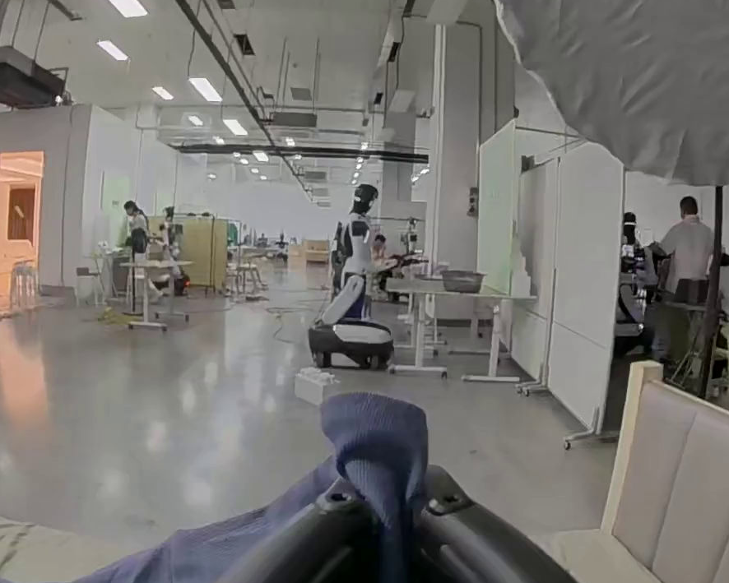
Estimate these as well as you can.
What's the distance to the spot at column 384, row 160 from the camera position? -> 23.3 feet
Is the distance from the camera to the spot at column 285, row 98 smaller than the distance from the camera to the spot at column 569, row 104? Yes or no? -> no
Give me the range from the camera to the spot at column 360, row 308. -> 13.5 feet
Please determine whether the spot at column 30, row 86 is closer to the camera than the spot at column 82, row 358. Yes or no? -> no
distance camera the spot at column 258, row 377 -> 12.0 feet
